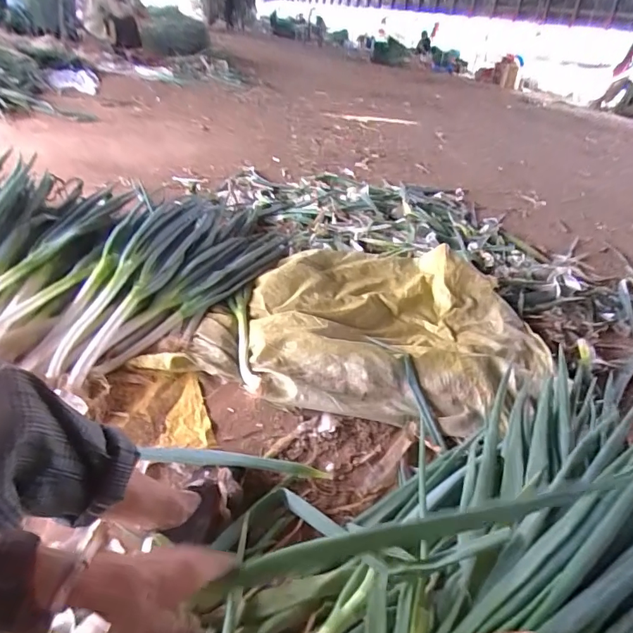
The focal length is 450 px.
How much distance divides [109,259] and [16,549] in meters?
1.01

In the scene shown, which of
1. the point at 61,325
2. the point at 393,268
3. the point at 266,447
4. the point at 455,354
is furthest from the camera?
the point at 393,268

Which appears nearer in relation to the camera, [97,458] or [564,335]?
[97,458]

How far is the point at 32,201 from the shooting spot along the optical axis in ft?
4.54

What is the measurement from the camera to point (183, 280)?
4.154 feet

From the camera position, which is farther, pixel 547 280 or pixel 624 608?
pixel 547 280

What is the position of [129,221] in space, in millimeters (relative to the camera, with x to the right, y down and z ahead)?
(-577, -294, 1394)

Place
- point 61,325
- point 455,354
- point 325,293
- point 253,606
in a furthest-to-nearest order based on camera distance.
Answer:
1. point 325,293
2. point 455,354
3. point 61,325
4. point 253,606

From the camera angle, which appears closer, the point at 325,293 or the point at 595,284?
the point at 325,293

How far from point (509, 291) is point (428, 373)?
58.7 centimetres

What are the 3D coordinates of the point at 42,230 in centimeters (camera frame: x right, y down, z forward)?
(-74.0, -23.1, 121.9)

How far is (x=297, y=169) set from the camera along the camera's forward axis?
235.9cm

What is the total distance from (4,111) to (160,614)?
8.517 feet

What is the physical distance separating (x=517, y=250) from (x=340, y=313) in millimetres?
875

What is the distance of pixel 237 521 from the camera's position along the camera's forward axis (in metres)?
0.76

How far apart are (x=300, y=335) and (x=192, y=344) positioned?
0.27 metres

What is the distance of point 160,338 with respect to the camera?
1106 millimetres

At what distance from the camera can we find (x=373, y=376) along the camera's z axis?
3.724 ft

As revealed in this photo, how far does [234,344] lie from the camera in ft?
3.91

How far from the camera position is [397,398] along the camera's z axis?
1098 millimetres

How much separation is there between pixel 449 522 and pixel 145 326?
86.1cm

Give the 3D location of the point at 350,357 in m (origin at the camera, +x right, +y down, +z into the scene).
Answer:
(0.087, 0.104, 1.135)

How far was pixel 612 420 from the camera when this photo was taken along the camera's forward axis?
78.3 centimetres
